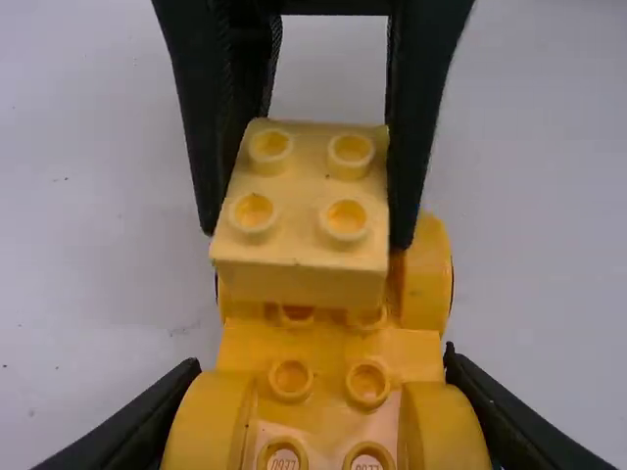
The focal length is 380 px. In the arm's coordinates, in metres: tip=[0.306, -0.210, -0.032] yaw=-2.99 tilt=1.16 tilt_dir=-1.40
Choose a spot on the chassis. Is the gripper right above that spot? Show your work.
Chassis: at (329, 352)
Spot straight below the gripper: (323, 377)
Error right in the image ≈ 0.001 m
Error up in the image ≈ 0.001 m
Image right, in the arm's axes = (cos(yaw), sin(yaw)) = (cos(-2.99), sin(-2.99)) = (-0.989, -0.151)
Image up, in the arm's axes = (-sin(yaw), cos(yaw)) = (0.151, -0.989)
Move = error right × image right + error up × image up = 0.001 × (-0.989, -0.151) + 0.001 × (0.151, -0.989) = (-0.001, -0.001) m
Goal = tip + move = (0.306, -0.210) + (-0.001, -0.001) = (0.305, -0.211) m
Length of the move = √((-0.001)² + (-0.001)²) = 0.001 m
Lined up (within 0.02 m)? 0.001 < 0.02, so yes
